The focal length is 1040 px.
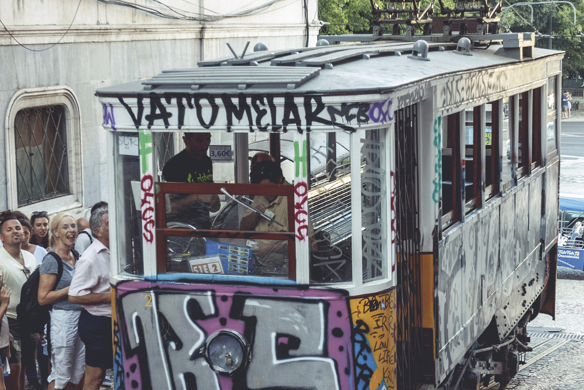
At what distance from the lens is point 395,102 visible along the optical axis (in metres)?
6.17

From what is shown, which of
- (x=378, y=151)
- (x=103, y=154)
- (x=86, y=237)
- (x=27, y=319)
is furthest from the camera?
(x=103, y=154)

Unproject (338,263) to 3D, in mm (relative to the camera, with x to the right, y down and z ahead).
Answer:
(272, 405, 6115)

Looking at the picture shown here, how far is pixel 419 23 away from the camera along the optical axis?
10826mm

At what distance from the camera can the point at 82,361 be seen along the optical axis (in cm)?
754

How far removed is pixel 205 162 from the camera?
6483mm

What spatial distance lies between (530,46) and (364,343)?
5105mm

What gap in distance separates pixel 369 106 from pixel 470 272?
236cm

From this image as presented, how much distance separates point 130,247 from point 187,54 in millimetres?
10174

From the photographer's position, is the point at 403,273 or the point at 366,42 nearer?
the point at 403,273

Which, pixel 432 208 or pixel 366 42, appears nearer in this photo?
pixel 432 208

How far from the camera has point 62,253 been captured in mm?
7501

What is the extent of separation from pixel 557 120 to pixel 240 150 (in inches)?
264

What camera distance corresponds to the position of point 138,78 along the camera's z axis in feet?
49.4

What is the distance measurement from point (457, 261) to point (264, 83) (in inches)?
88.0

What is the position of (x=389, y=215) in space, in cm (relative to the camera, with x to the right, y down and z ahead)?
(58, 12, 611)

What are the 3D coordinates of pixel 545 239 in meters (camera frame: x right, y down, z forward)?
(2.83, 0.50, 11.56)

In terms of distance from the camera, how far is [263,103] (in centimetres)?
603

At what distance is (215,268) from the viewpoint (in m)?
6.24

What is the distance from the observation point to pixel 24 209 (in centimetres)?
1261

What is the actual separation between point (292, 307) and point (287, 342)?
0.74 feet

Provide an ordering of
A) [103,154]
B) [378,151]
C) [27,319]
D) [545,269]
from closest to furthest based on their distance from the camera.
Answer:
[378,151] → [27,319] → [545,269] → [103,154]

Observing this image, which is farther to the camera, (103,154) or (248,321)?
(103,154)
